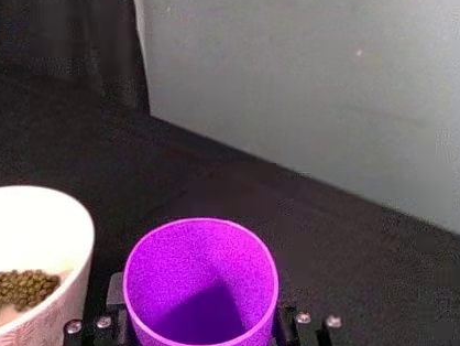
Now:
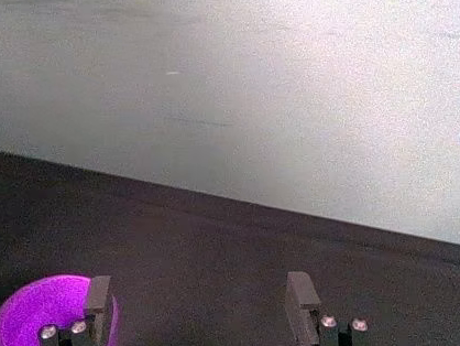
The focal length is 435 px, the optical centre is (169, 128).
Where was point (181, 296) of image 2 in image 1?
hidden
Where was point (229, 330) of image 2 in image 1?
out of view
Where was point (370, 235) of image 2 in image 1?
out of view
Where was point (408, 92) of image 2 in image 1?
out of view
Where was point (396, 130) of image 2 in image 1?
out of view
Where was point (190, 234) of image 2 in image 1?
[355, 255]
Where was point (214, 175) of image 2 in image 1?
[392, 181]
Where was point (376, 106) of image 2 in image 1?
out of view
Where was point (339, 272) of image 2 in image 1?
out of view
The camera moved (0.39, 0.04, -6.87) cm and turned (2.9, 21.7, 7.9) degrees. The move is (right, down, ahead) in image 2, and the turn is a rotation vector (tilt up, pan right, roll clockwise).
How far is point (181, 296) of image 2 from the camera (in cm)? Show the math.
Match in image 1: hidden, so can't triangulate
Depth ~ 36.9 cm
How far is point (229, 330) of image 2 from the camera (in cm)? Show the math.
Match in image 1: out of view, so can't triangulate
Depth ~ 34.0 cm
